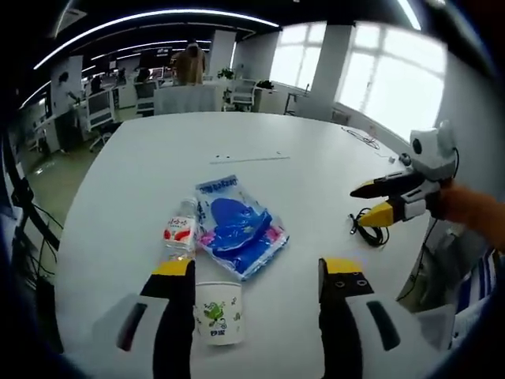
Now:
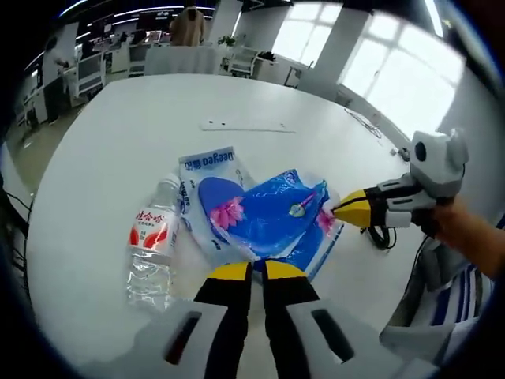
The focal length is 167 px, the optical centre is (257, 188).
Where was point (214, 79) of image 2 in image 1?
[217, 116]
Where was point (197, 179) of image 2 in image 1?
[210, 200]
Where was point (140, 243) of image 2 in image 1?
[171, 238]
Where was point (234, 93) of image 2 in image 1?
[236, 128]
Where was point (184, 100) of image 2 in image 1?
[194, 138]
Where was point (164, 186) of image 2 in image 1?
[186, 203]
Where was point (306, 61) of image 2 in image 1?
[302, 85]
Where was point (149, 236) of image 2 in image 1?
[179, 233]
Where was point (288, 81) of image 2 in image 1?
[288, 107]
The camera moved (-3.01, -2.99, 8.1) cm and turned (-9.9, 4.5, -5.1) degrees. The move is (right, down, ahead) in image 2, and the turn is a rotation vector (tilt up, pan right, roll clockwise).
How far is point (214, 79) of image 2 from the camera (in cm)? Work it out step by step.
In image 1: (217, 116)
Lens distortion: too large to triangulate
Depth by eye ≈ 68.7 cm
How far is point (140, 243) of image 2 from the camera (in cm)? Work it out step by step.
In image 1: (171, 238)
Lens distortion: too large to triangulate
Depth by eye ≈ 12.8 cm
